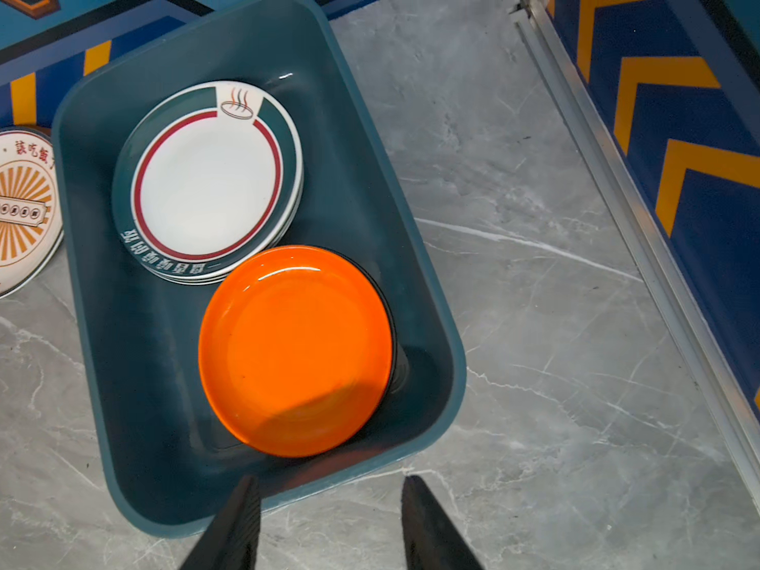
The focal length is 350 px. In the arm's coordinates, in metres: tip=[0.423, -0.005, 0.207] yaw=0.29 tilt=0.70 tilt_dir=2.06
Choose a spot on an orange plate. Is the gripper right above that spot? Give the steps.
Orange plate: pixel (297, 351)
Spot straight below the gripper: (361, 420)
Gap right in the picture ≈ -0.052 m
Gap up in the picture ≈ 0.049 m
Picture right, in the arm's axes = (cos(yaw), sin(yaw)) = (cos(0.29), sin(0.29)) = (0.958, 0.286)
Picture up, in the arm's axes = (-sin(yaw), cos(yaw)) = (-0.286, 0.958)
Move = gap right · picture right + gap up · picture up = -0.052 · (0.958, 0.286) + 0.049 · (-0.286, 0.958) = (-0.064, 0.032) m
Goal = tip + move = (0.423, -0.005) + (-0.064, 0.032) = (0.359, 0.027) m
Length of the move = √((-0.064)² + 0.032²) = 0.072 m
Lined up (within 0.02 m)? 0.072 ≥ 0.02, so no
